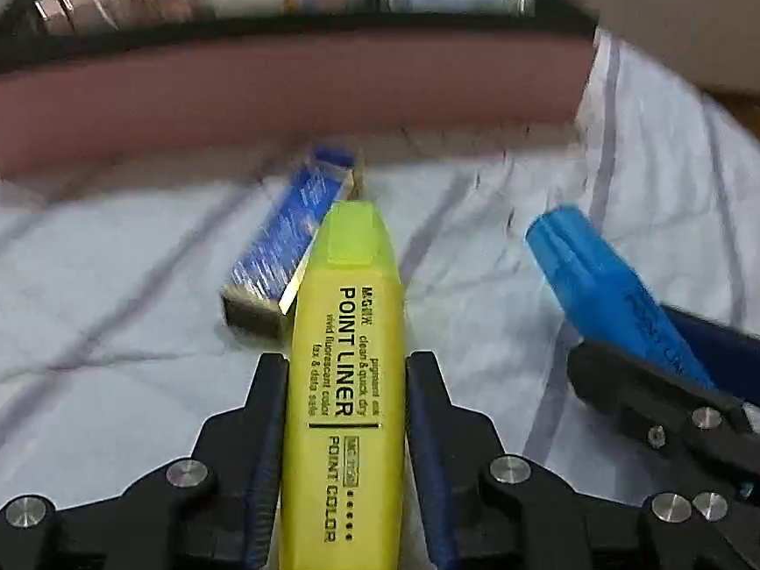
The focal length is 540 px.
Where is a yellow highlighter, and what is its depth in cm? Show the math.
Position in the image: (344, 399)
Edge pixels: (288, 391), (404, 395)
Size in pixels = sqrt((404 - 288)^2 + (395 - 391)^2) = 116 px
Physical size ≈ 2.5 cm
Distance = focal length * physical size / size in pixels = 540 * 2.5 / 116 = 11.6 cm
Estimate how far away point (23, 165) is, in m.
0.20
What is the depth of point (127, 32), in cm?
17.7
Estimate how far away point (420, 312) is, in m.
0.17
